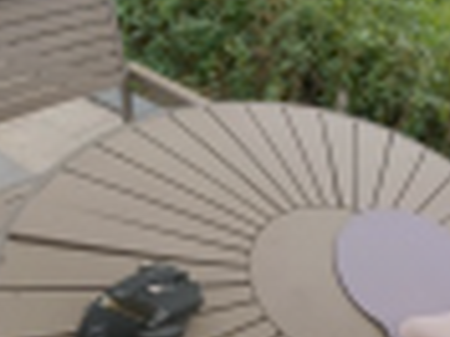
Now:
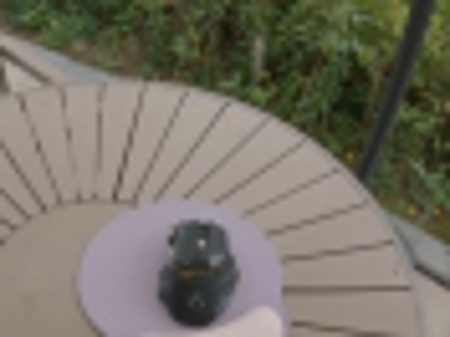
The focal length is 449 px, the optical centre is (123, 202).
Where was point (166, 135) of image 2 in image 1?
[356, 155]
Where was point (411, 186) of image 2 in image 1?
out of view
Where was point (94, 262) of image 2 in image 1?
[347, 258]
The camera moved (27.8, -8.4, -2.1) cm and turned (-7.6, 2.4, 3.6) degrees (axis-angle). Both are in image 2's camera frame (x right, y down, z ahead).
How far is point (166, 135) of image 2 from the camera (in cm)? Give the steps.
Match in image 1: (356, 155)
Lens distortion: too large to triangulate
Estimated depth ≈ 67.6 cm
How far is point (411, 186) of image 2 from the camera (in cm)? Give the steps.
Match in image 1: out of view, so can't triangulate
Estimated depth ≈ 150.6 cm
